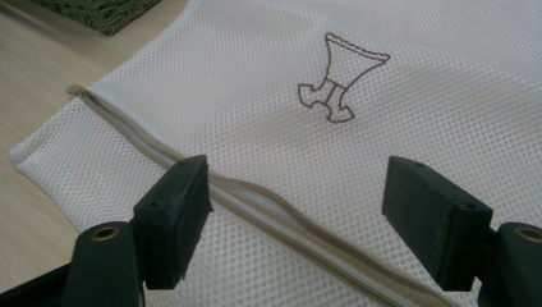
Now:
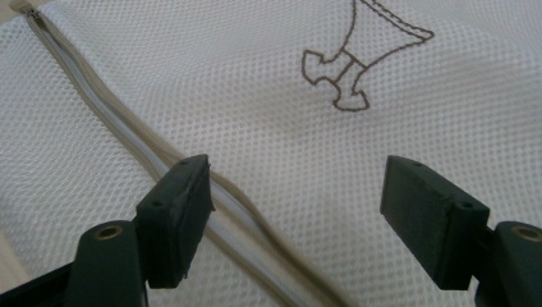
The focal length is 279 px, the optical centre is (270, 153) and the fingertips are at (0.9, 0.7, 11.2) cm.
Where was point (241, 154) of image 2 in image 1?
[266, 168]
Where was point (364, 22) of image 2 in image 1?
[338, 56]
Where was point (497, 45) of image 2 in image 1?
[437, 56]
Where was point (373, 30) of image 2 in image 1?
[345, 60]
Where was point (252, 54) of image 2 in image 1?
[260, 93]
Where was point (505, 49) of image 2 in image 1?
[443, 57]
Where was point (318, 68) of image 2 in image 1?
[311, 95]
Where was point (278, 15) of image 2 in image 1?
[273, 62]
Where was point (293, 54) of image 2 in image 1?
[290, 88]
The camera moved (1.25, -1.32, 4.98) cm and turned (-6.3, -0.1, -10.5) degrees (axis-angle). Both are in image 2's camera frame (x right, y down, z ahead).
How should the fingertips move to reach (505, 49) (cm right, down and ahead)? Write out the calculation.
Match in image 1: (443, 57)
Lens distortion: small
Without the rotation = (443, 57) rotated by (6.3, 0.1, 10.5) degrees = (468, 57)
Shift in x = 468 - 505 = -37 px
Pixels from centre = 468 - 270 = 198 px
Depth = (focal length * move right - pixels from centre * move ahead) / shift = (279 * 1.25 - 198 * 4.98) / (-37) = (348.75 - 986.04) / (-37) = -637.29 / (-37) = 17.2 cm
Right of the camera = (x - centre x) * depth / focal length = (505 - 270) * 17.2 / 279 = 14.5 cm
Down from the camera = (y - centre y) * depth / focal length = (49 - 153) * 17.2 / 279 = -6.4 cm
Offset = (right, down, depth) - fingertips = (14.5, -6.4, 17.2) - (0.9, 0.7, 11.2) = (13.6, -7.1, 6.0) cm
Between the fingers? no
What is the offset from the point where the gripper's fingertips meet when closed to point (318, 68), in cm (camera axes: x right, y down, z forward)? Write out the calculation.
Match in image 1: (311, 95)
Lens distortion: small
Without the rotation = (311, 95) rotated by (6.3, 0.1, 10.5) degrees = (326, 71)
Shift in x = 326 - 318 = 8 px, too small to triangulate
Depth: about 17.4 cm
Right of the camera = (x - centre x) * depth / focal length = (318 - 270) * 17.4 / 279 = 3.0 cm
Down from the camera = (y - centre y) * depth / focal length = (68 - 153) * 17.4 / 279 = -5.3 cm
Offset = (right, down, depth) - fingertips = (3.0, -5.3, 17.4) - (0.9, 0.7, 11.2) = (2.1, -6.0, 6.2) cm
Between the fingers? no
